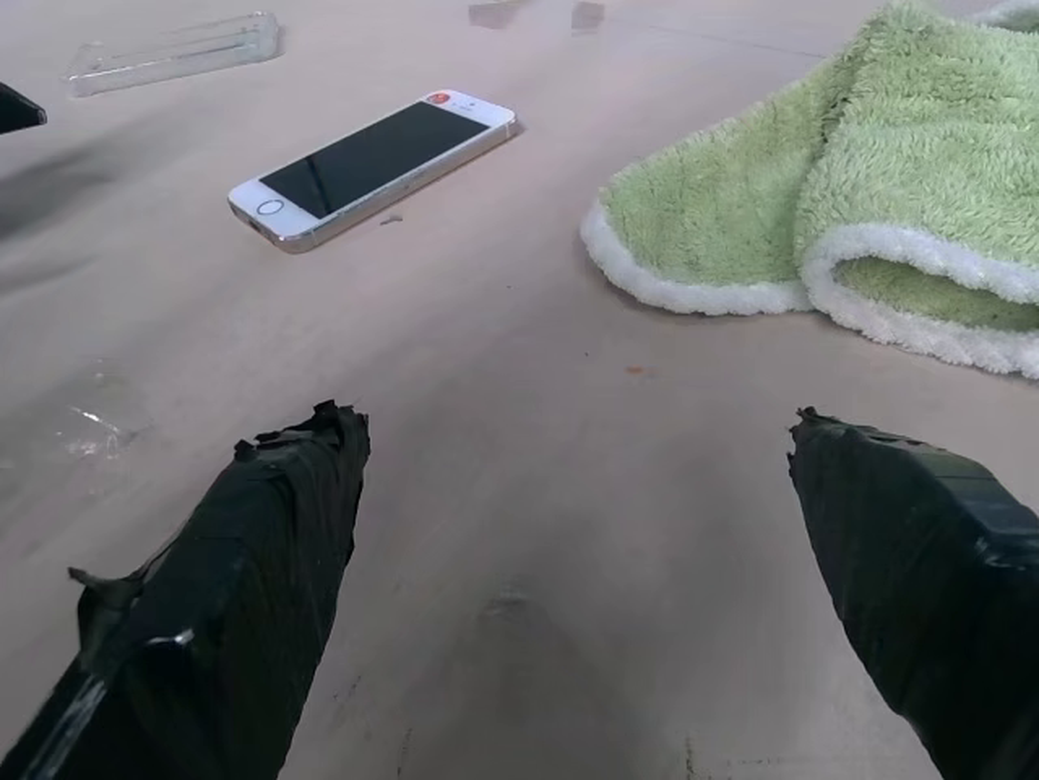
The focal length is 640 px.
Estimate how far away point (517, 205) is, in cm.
22.9
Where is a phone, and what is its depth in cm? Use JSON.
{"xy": [370, 166], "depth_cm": 25.8}
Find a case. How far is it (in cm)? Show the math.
Position in the image: (176, 51)
Edge pixels: (67, 74), (281, 32)
Size in pixels = √((281 − 67)² + (74 − 32)²) = 218 px
Real size ≈ 13.5 cm
Depth = focal length × real size / size in pixels = 640 × 13.5 / 218 = 39.6 cm
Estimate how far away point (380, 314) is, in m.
0.200
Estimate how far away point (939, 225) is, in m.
0.159
